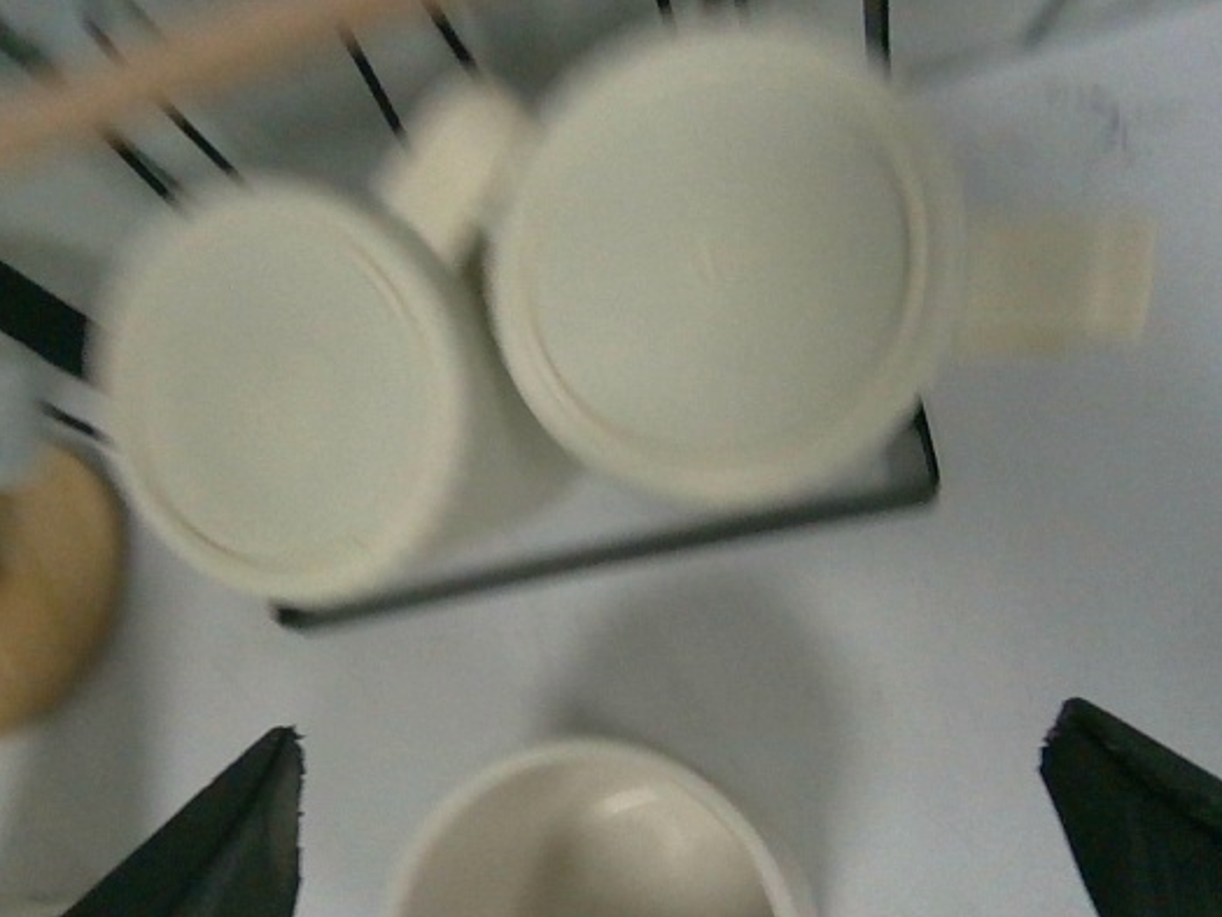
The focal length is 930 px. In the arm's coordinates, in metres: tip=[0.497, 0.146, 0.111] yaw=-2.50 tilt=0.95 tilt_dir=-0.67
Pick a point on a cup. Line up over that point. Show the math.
Cup: pixel (740, 257)
Where the gripper would land: (802, 837)
Offset right in the picture ≈ 0.013 m, ignoring height (the point only appears left of the landing spot because of the viewpoint)
Offset up in the picture ≈ 0.075 m
Picture right, in the arm's axes = (cos(yaw), sin(yaw)) = (cos(-2.50), sin(-2.50)) = (-0.801, -0.598)
Picture up, in the arm's axes = (-sin(yaw), cos(yaw)) = (0.598, -0.801)
Move = offset right × picture right + offset up × picture up = 0.013 × (-0.801, -0.598) + 0.075 × (0.598, -0.801) = (0.034, -0.068) m
Goal = tip + move = (0.497, 0.146) + (0.034, -0.068) = (0.531, 0.078) m
Distance to move = √(0.034² + (-0.068)²) = 0.076 m
Lined up before moving (within 0.02 m)? 0.076 ≥ 0.02, so no
